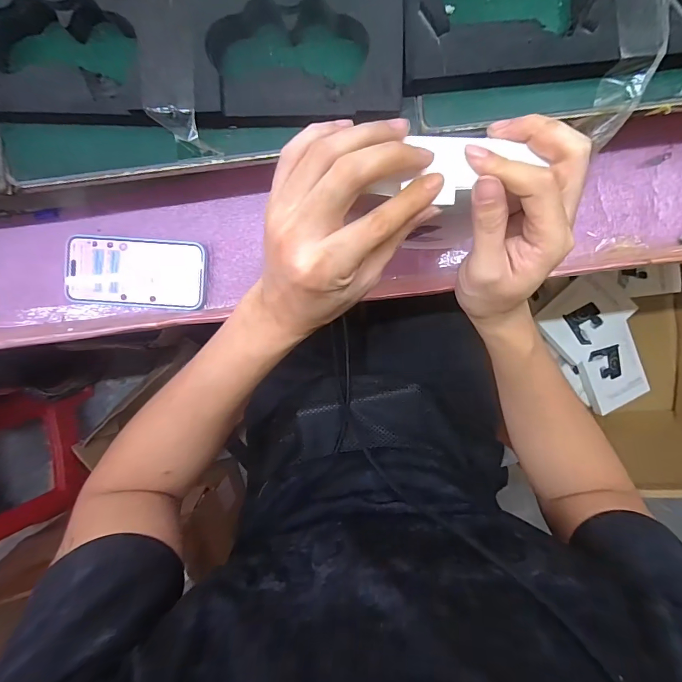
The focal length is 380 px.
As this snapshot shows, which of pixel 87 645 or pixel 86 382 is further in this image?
pixel 86 382

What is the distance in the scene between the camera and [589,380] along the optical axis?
1014 millimetres

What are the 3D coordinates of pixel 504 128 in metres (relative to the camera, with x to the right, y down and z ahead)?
(0.099, -0.129, 0.218)

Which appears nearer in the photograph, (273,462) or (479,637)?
(479,637)

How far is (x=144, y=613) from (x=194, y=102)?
0.38 m

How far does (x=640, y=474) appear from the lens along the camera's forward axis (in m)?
1.16

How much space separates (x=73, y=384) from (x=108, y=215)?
0.77 meters

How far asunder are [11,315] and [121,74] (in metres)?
0.31

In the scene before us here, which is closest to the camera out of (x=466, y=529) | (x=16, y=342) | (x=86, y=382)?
(x=466, y=529)

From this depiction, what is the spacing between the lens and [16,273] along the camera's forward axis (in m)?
0.46

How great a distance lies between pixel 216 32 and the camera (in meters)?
0.31

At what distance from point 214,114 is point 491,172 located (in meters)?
0.25

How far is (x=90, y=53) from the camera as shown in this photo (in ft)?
1.10

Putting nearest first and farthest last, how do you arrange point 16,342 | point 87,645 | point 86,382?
point 87,645 → point 16,342 → point 86,382

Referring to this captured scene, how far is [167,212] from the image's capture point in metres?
0.45

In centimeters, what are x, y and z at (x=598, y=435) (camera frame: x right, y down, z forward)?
(24.4, 8.8, 35.8)

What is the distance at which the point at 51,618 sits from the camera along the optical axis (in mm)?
230

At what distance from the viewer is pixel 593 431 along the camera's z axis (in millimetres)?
355

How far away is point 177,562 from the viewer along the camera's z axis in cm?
28.4

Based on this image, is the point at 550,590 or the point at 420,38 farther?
the point at 420,38

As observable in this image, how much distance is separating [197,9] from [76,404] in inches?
41.30

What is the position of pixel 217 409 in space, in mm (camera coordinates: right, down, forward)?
(-101, 55, 318)

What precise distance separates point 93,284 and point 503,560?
490 mm
